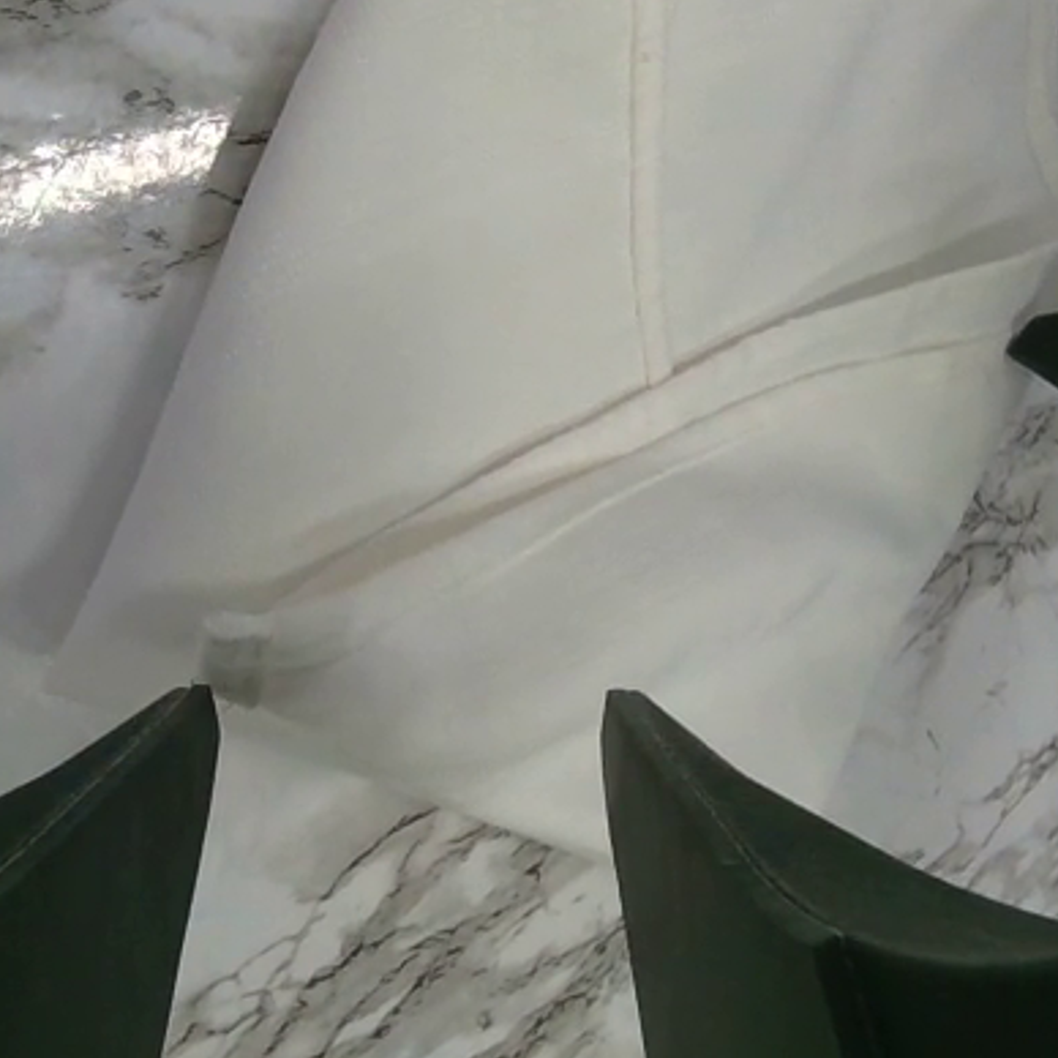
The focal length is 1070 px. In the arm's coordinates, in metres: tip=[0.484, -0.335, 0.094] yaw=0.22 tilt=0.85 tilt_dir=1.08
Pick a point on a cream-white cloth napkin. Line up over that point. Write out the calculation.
Cream-white cloth napkin: at (653, 224)
Going straight down, the gripper lands at: (269, 635)
Gap right in the picture: about 0.107 m
Gap up in the picture: about 0.069 m
Picture right, in the arm's axes = (cos(yaw), sin(yaw)) = (cos(0.22), sin(0.22)) = (0.976, 0.218)
Picture up, in the arm's axes = (-sin(yaw), cos(yaw)) = (-0.218, 0.976)
Move = gap right * picture right + gap up * picture up = 0.107 * (0.976, 0.218) + 0.069 * (-0.218, 0.976) = (0.089, 0.091) m
New position = tip + move = (0.484, -0.335) + (0.089, 0.091) = (0.573, -0.244) m
Distance to move = sqrt(0.089^2 + 0.091^2) = 0.127 m
Lined up already (within 0.02 m)? 0.127 >= 0.02, so no
